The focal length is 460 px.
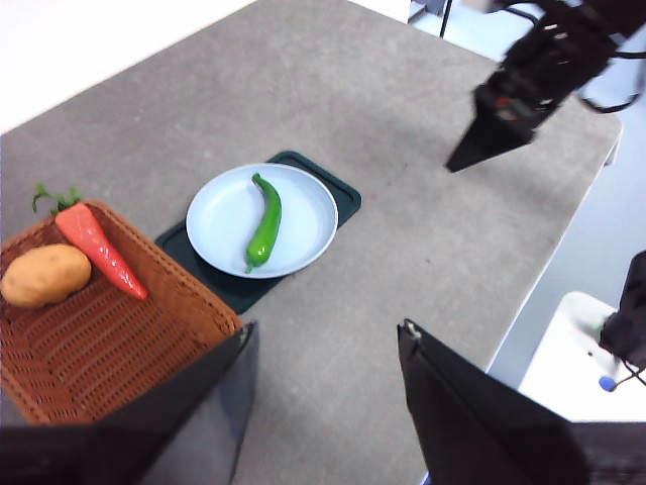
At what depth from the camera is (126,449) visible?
0.203 feet

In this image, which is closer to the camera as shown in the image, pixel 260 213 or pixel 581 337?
pixel 581 337

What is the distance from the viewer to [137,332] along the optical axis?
52.1 cm

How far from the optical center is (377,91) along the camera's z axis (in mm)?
845

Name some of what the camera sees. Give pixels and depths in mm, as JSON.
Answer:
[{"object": "orange-yellow oval fruit", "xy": [45, 274], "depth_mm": 502}, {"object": "plate", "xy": [308, 197], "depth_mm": 674}, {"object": "basket", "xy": [97, 333], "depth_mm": 518}, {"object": "pepper", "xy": [264, 220], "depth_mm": 624}]

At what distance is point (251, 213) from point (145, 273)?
6.74 inches

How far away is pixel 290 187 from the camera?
68.5cm

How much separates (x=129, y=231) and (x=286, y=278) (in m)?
0.195

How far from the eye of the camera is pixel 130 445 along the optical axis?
6.3 centimetres

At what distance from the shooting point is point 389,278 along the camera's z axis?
23.57 inches

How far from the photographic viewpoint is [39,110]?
757 mm

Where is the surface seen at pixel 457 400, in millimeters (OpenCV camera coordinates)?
(24, 30, 89)

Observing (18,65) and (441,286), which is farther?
(18,65)

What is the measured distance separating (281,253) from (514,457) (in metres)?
0.551

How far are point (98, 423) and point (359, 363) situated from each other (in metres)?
0.477

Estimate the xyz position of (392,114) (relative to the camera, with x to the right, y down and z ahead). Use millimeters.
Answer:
(108, -226, 807)

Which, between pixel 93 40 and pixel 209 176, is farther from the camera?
pixel 93 40

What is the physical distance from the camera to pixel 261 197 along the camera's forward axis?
670mm
